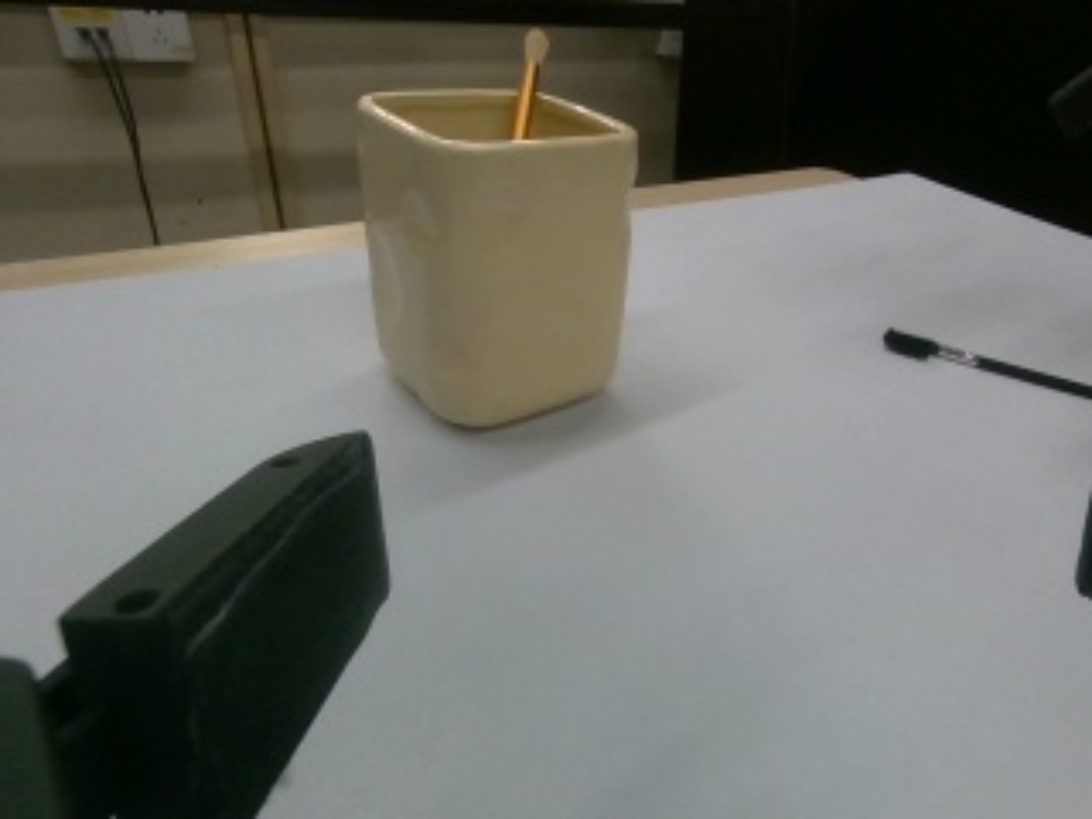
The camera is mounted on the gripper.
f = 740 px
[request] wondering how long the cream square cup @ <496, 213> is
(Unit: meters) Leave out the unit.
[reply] 0.137
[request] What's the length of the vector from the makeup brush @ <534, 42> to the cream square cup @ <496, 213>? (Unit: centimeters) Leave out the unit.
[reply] 10.7
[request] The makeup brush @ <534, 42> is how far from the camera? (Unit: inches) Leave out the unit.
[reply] 11.8
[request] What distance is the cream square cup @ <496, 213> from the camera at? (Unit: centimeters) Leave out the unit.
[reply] 23.8
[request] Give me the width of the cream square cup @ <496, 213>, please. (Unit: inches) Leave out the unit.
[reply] 3.8
